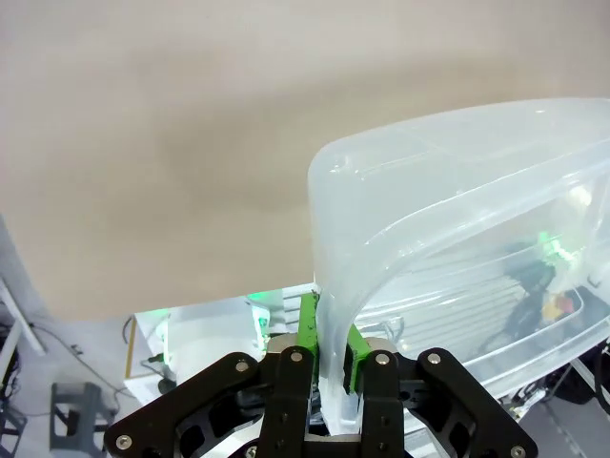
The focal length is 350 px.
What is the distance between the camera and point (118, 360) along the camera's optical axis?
1.508m

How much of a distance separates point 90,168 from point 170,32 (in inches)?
5.19

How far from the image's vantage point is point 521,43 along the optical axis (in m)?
0.287

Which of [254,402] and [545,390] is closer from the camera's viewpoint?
[254,402]

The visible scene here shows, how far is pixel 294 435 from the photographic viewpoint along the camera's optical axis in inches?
3.05

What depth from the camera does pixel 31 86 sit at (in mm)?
202

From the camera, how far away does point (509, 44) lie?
286 mm

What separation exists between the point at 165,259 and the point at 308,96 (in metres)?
0.201

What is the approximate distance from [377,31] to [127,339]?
5.413ft

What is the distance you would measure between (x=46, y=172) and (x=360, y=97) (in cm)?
28.9

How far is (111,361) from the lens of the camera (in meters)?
1.501

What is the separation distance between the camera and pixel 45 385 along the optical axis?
4.850ft

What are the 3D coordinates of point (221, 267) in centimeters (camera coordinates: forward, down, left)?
(33.9, 3.4, 8.4)

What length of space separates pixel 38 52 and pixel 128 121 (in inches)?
4.24

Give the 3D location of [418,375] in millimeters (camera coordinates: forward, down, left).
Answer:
(105, 47, -38)

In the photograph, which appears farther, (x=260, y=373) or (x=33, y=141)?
(x=33, y=141)

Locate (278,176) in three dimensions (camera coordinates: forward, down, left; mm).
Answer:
(305, -52, 23)

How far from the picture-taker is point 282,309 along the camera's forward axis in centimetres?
56.8

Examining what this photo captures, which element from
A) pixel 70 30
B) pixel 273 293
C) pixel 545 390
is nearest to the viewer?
pixel 70 30

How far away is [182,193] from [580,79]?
0.520 meters

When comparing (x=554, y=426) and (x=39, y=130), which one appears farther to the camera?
(x=554, y=426)

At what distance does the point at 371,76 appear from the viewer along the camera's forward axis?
27.8cm

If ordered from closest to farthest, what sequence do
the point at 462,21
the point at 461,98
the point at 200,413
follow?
the point at 200,413
the point at 462,21
the point at 461,98
